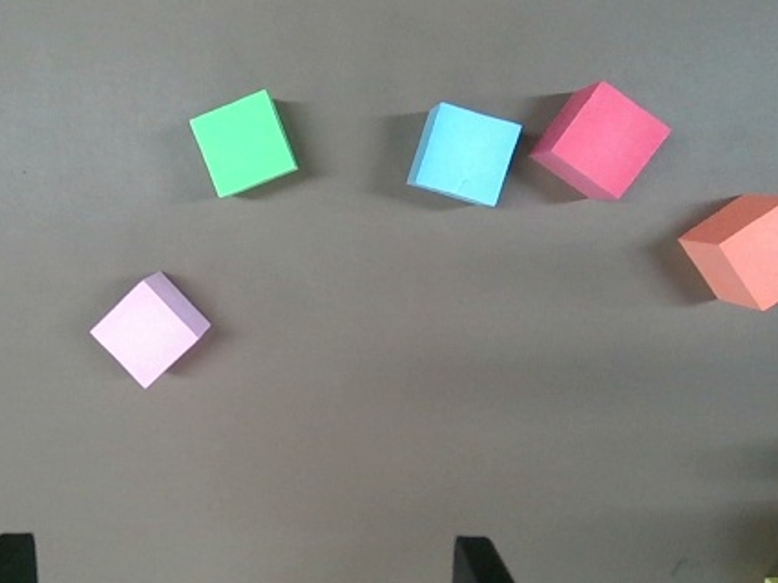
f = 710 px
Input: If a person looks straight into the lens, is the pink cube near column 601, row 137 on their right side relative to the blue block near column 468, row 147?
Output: No.
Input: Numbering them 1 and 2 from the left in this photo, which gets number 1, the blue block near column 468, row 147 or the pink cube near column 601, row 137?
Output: The blue block.
